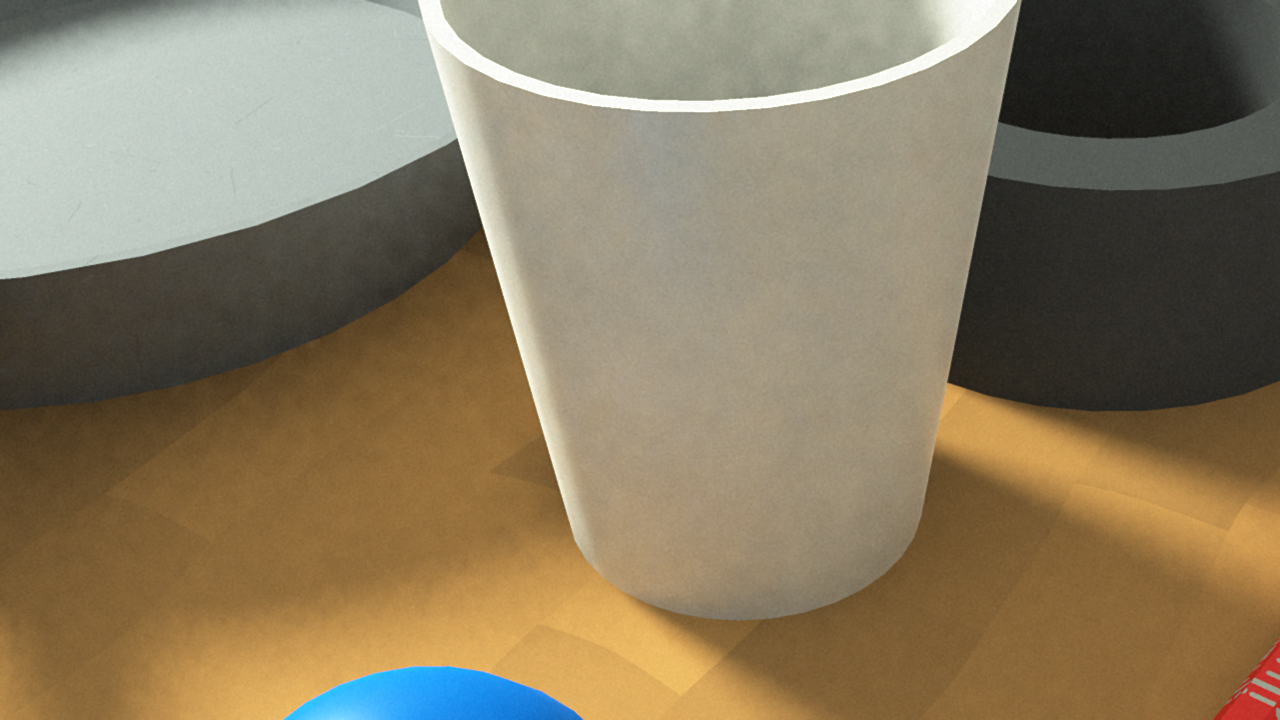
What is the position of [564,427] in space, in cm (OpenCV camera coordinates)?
(-1.2, 1.1, 31.9)

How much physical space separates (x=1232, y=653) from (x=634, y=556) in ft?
0.320

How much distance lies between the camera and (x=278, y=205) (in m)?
0.446

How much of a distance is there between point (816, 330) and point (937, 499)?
76mm

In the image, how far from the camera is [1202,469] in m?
0.355

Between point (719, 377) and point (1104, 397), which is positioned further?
point (1104, 397)

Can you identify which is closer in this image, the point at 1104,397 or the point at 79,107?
the point at 1104,397

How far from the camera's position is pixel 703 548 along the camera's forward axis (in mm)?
320

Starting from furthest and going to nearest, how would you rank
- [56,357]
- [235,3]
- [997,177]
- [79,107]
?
1. [235,3]
2. [79,107]
3. [56,357]
4. [997,177]

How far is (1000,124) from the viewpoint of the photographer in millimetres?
365

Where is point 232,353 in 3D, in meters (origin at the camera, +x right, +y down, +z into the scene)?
(-0.081, -0.001, 0.395)

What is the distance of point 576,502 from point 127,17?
26.4 centimetres

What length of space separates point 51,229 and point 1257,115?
0.259 m

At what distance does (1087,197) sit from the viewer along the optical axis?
0.345 meters

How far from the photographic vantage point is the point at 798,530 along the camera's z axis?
1.041 feet

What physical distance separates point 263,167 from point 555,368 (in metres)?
0.175

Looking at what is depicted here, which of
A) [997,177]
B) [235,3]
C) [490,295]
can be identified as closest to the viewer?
[997,177]

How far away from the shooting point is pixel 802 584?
1.071 feet

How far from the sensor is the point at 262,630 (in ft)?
1.105

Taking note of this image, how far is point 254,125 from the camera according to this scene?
478mm

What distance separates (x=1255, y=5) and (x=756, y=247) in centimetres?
17.5

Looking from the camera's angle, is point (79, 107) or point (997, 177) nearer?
point (997, 177)

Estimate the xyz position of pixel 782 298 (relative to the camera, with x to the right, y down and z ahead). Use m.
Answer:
(0.020, -0.009, 0.283)
